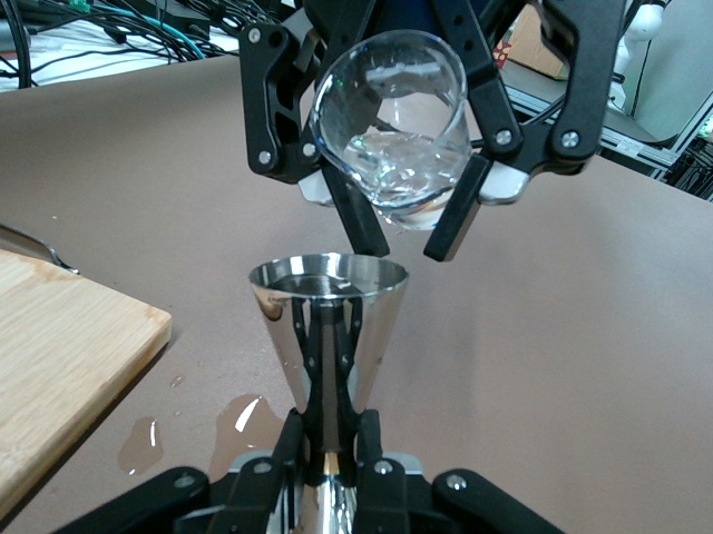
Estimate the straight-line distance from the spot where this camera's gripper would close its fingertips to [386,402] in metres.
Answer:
0.100

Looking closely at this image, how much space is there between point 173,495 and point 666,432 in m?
0.352

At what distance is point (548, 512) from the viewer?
0.234m

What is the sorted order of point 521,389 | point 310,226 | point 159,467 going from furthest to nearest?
1. point 310,226
2. point 521,389
3. point 159,467

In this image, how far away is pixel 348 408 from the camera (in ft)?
0.435

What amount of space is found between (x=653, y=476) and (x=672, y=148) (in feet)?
5.701

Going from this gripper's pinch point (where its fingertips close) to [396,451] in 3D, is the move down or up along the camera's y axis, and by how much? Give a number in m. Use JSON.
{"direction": "down", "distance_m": 0.036}

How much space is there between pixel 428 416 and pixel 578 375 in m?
0.153

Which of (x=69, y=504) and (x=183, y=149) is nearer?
(x=69, y=504)

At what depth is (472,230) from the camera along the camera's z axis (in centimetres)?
49.1

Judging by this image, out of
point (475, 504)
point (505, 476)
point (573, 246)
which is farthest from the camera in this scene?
point (573, 246)

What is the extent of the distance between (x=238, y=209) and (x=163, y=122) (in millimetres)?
176

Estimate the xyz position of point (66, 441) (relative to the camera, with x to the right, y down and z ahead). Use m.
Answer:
(-0.122, 0.070, 0.177)

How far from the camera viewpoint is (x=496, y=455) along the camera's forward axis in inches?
9.94

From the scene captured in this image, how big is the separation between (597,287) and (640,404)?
6.79 inches

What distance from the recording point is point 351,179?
0.173 m

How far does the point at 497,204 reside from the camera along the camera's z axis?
0.543 feet

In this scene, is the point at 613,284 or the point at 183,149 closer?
the point at 183,149

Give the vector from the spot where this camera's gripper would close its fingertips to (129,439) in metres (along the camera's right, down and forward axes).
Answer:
(-0.095, 0.015, 0.031)

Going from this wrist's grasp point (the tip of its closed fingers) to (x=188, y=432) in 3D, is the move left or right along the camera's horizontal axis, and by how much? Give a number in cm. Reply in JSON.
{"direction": "left", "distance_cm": 7.3}

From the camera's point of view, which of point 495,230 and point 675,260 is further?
point 675,260

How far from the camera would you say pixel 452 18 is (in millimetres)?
159

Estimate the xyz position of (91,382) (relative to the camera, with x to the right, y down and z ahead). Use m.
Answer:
(-0.121, 0.050, 0.192)

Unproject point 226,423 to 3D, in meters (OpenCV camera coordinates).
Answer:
(-0.068, 0.077, 0.217)

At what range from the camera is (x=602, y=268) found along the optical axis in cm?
52.2

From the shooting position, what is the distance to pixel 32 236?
0.267 m

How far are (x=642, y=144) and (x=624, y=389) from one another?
1604mm
